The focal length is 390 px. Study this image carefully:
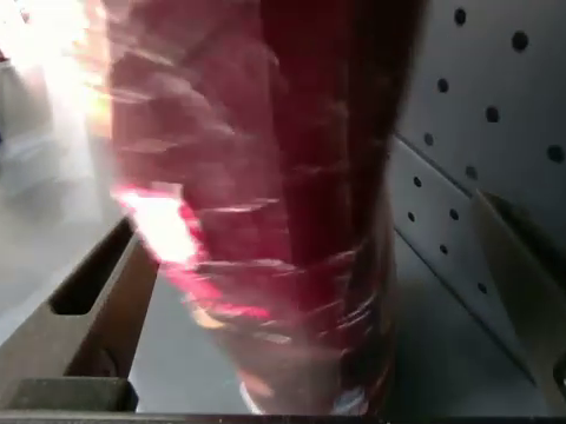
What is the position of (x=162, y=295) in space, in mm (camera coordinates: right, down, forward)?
(-67, 46, 216)

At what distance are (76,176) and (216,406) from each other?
0.673 feet

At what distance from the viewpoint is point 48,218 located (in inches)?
10.25

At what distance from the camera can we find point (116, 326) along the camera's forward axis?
86 millimetres

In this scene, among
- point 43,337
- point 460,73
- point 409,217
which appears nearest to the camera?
point 43,337

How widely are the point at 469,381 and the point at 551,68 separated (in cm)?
12.7

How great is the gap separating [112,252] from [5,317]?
165 millimetres

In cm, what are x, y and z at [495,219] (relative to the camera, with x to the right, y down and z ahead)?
(5.8, 0.2, 10.3)

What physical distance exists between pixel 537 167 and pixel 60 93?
407 mm

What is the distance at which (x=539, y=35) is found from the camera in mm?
110

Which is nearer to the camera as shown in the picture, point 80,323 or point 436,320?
point 80,323

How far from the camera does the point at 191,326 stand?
7.93 inches

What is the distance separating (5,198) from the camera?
0.914 ft

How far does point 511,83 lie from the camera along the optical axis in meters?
0.127

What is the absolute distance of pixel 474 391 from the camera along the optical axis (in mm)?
160

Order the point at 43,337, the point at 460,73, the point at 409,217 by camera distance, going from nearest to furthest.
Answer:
1. the point at 43,337
2. the point at 460,73
3. the point at 409,217

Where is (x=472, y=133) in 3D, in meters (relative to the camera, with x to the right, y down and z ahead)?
(0.076, -0.032, 0.152)

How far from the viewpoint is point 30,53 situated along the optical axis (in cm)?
45.7

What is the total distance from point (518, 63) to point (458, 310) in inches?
4.61

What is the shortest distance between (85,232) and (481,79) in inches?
9.27

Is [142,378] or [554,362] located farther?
[142,378]

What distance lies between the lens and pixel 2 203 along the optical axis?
276 mm

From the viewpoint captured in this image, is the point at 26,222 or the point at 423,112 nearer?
the point at 423,112
